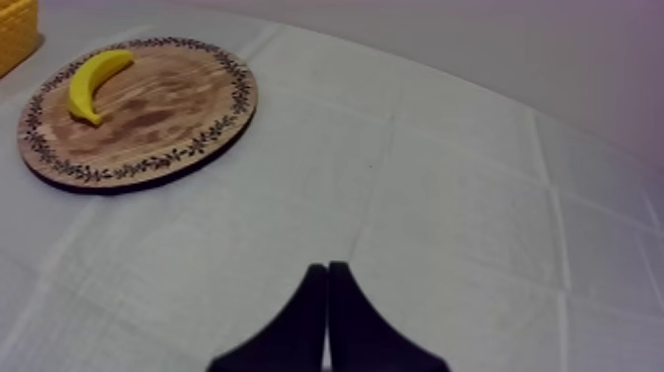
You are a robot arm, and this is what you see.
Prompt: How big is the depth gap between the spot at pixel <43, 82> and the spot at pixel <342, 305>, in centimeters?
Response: About 28.5 cm.

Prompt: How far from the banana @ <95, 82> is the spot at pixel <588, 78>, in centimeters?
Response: Roughly 74.2 cm.

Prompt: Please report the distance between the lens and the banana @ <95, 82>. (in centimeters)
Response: Estimated at 37.2 cm.

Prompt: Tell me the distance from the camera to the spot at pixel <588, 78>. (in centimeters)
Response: About 54.9 cm.

